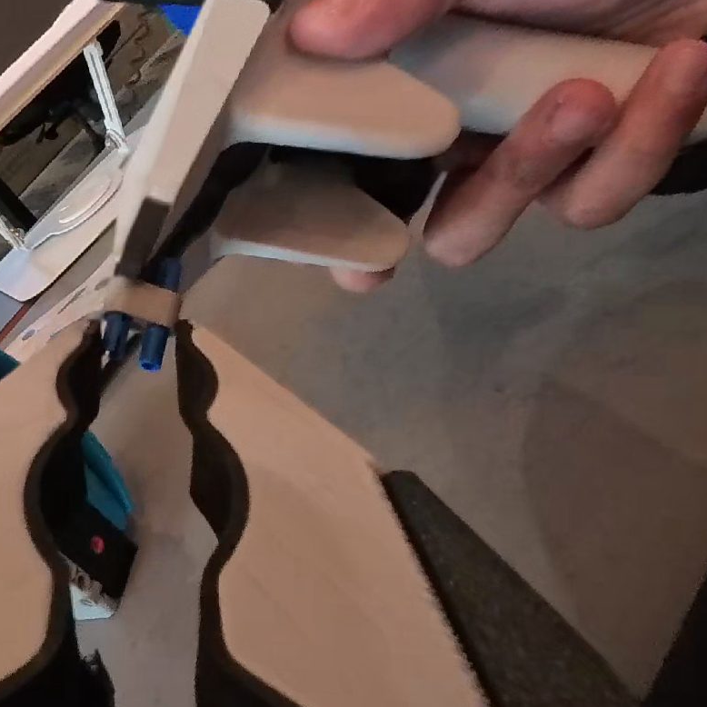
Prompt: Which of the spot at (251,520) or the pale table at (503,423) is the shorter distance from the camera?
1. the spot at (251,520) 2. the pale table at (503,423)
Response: 1.

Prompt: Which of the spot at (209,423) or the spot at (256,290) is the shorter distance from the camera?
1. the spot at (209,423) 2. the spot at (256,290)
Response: 1.

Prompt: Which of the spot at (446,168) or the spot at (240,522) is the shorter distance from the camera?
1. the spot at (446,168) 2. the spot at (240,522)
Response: 2.

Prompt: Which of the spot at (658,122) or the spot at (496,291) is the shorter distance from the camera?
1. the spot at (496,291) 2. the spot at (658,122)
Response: 2.

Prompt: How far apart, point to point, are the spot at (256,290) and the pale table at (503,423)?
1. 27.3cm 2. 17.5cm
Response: 2.

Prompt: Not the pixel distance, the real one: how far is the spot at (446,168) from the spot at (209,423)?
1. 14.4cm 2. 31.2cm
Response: 1.

